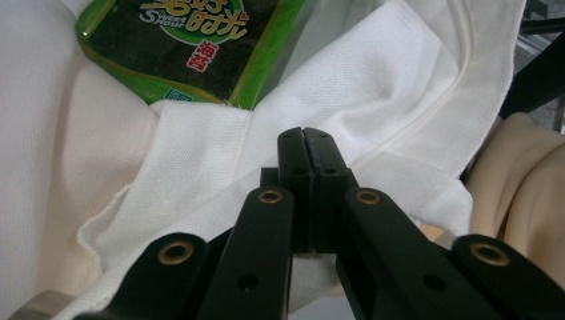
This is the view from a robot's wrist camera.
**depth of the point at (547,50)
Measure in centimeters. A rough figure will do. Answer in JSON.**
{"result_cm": 33}

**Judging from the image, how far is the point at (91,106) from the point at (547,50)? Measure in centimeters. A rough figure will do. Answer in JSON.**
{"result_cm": 45}

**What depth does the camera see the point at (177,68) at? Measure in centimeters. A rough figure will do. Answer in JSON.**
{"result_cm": 15}

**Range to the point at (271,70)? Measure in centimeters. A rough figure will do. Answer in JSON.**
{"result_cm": 16}

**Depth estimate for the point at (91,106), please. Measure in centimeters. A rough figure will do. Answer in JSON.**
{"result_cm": 11}

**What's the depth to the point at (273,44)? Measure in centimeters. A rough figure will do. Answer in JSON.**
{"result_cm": 17}

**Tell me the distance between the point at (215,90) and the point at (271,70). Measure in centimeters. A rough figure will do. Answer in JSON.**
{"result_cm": 3}

